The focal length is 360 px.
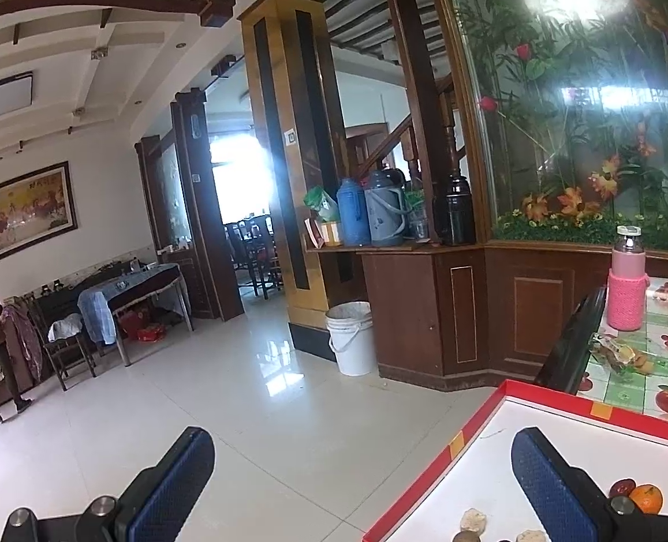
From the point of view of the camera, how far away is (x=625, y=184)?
1046mm

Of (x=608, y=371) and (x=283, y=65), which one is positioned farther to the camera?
(x=283, y=65)

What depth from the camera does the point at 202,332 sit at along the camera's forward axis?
334.2cm

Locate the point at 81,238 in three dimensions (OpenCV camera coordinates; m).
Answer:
(-3.353, -0.563, 3.858)

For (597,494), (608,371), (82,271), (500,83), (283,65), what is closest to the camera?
(597,494)

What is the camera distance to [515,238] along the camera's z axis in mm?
1432

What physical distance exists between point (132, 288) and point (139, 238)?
170.9cm

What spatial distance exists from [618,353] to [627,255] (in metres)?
0.20

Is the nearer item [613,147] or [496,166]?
[613,147]

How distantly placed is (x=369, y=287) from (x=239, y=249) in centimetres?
293.2

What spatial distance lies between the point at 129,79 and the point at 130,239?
2.17 m

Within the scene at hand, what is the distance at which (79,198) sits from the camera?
3806 millimetres

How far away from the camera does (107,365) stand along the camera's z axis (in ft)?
9.78

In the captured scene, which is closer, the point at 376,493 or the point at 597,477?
the point at 597,477

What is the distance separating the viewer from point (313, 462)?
133.8 centimetres

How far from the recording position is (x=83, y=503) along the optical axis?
1138 mm

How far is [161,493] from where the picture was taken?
0.07 meters

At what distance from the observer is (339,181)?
2217 millimetres

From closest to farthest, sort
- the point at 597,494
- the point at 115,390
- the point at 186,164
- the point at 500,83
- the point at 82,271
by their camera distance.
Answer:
the point at 597,494 < the point at 500,83 < the point at 115,390 < the point at 186,164 < the point at 82,271

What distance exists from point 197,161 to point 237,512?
325.1 cm

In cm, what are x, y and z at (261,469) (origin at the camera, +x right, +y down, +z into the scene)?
(-32.8, 83.6, 133.8)

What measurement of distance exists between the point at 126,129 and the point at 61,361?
3.23 m

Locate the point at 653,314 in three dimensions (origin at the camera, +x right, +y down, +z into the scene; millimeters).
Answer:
(644, 58, 501)
